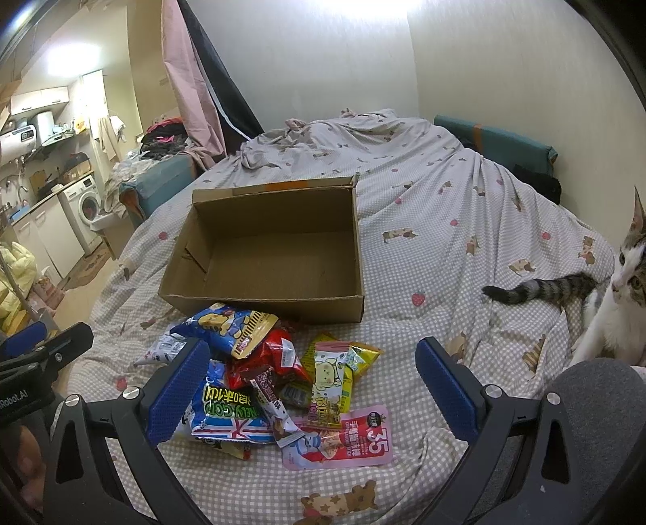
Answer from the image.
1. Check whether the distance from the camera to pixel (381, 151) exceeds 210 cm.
Nope.
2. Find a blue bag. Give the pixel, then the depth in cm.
(226, 327), 24.6 cm
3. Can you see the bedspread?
Yep.
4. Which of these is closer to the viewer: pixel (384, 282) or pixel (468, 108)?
Of pixel (468, 108) and pixel (384, 282), the one nearer the lens is pixel (384, 282).
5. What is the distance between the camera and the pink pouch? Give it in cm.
The pink pouch is at a depth of 20.2 cm.
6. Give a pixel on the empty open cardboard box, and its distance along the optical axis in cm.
(262, 307), 29.2 cm
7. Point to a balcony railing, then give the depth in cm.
The camera can't see the balcony railing from here.
